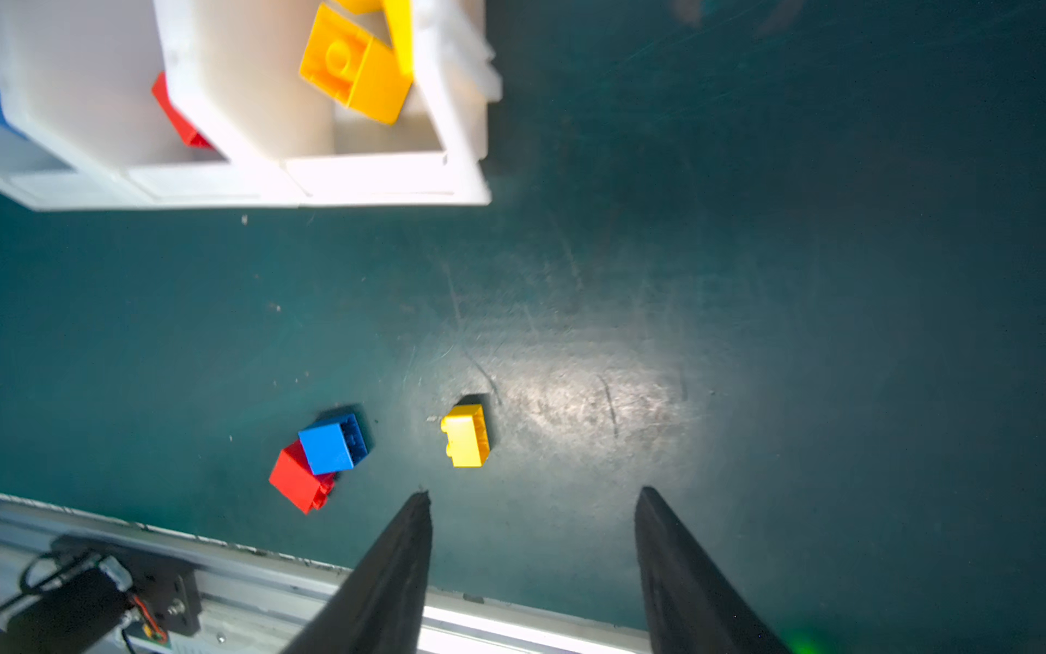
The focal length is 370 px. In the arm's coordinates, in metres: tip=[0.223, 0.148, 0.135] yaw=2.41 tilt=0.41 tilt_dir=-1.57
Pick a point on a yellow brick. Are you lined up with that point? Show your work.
Yellow brick: pixel (467, 434)
Where the gripper would land: (581, 361)
Error right in the picture ≈ -0.068 m
Error up in the picture ≈ -0.045 m
Picture right, in the arm's axes = (cos(yaw), sin(yaw)) = (cos(2.41), sin(2.41)) = (-0.744, 0.668)
Picture up, in the arm's axes = (-sin(yaw), cos(yaw)) = (-0.668, -0.744)
Move = error right * picture right + error up * picture up = -0.068 * (-0.744, 0.668) + (-0.045) * (-0.668, -0.744) = (0.081, -0.012) m
New position = tip + move = (0.223, 0.148) + (0.081, -0.012) = (0.304, 0.136) m
Length of the move = sqrt(0.081^2 + (-0.012)^2) = 0.082 m
Lined up (within 0.02 m)? 0.082 >= 0.02, so no
